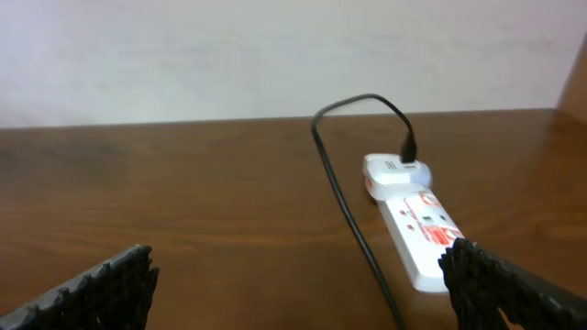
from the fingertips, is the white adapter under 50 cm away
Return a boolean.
true

